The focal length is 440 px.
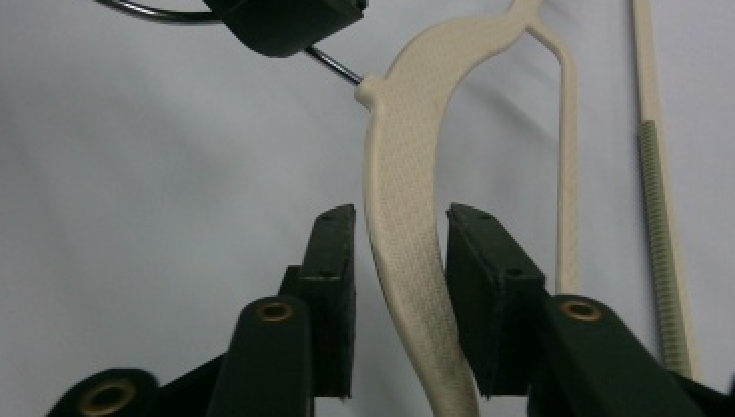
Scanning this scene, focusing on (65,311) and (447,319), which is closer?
(447,319)

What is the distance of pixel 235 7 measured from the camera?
0.273 feet

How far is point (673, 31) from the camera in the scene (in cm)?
22.5

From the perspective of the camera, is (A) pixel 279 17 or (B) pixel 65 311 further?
(B) pixel 65 311

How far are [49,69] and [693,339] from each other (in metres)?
0.273

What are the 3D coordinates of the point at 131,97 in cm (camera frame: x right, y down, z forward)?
(-10.1, -4.8, 18.6)

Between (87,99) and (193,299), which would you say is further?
(87,99)

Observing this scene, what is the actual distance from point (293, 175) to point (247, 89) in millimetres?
52

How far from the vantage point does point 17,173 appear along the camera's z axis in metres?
0.163

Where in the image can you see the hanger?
(413, 125)

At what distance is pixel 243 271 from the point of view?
0.145m

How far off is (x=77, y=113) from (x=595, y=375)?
20.4 cm

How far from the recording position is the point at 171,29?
0.211m

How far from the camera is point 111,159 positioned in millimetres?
168

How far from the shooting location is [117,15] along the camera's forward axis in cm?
21.5

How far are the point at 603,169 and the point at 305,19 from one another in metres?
0.143

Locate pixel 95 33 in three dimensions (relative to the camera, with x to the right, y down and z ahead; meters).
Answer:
(-0.130, -0.084, 0.207)

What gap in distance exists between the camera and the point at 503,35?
0.130 metres
